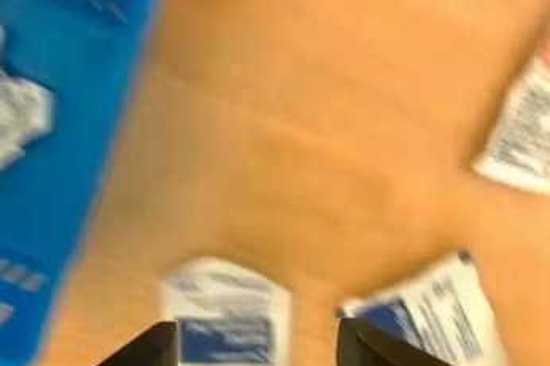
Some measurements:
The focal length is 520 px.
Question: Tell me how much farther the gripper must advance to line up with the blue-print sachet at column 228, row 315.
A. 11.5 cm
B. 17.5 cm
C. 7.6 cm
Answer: C

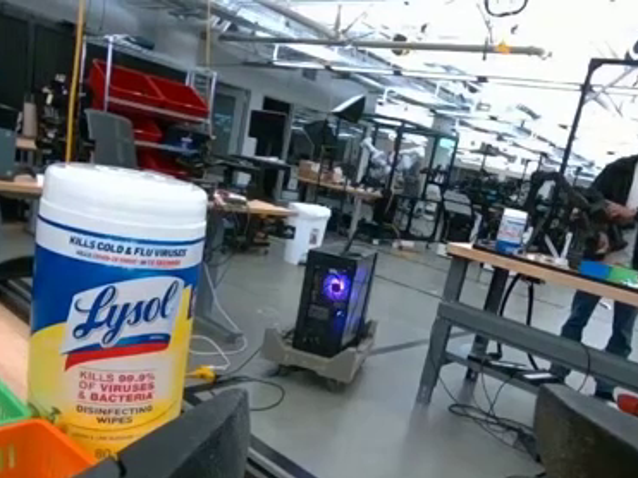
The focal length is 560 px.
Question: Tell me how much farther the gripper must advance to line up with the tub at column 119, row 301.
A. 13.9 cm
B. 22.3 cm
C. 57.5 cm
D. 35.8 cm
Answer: B

